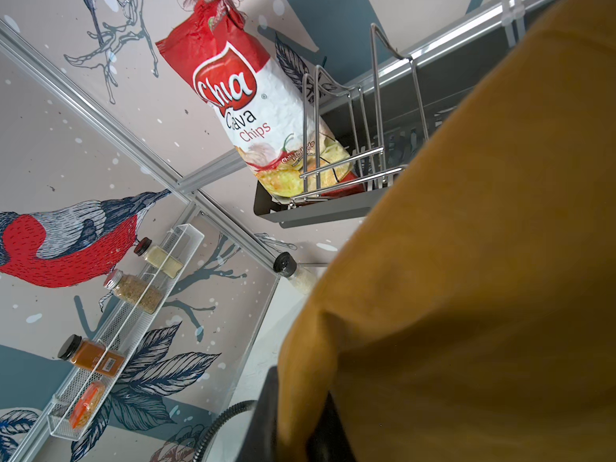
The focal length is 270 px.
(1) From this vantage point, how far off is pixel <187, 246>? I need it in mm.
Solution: 669 mm.
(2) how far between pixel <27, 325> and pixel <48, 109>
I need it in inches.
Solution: 17.2 in.
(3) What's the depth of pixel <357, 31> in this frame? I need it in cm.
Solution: 34.1 cm.
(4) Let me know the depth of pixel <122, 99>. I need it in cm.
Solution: 56.4 cm.
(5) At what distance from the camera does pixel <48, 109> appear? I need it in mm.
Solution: 554 mm.
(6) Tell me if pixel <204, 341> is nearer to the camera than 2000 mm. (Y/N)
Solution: Y.
